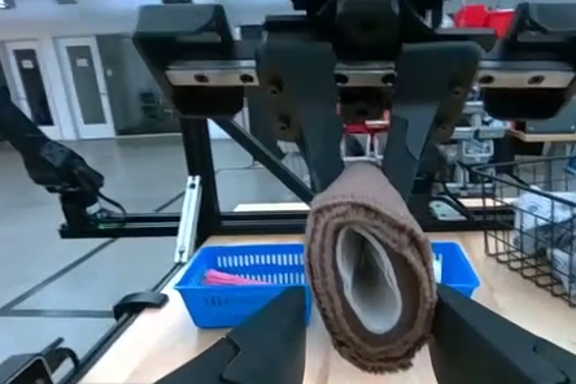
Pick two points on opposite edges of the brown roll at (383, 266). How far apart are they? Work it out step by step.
Actual size ≈ 2.7 cm
Edges: (308, 275), (431, 261)
Apparent size = sqrt((431 - 308)^2 + (275 - 261)^2) = 124 px
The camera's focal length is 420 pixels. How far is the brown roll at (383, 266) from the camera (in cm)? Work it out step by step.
Distance from the camera = focal length * actual size / apparent size = 420 * 2.7 / 124 = 9.1 cm
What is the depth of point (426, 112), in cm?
15.5
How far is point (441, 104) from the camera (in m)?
0.168
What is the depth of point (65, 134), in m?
4.963
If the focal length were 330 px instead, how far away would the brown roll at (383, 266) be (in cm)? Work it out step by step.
Distance from the camera = focal length * actual size / apparent size = 330 * 2.7 / 124 = 7.2 cm
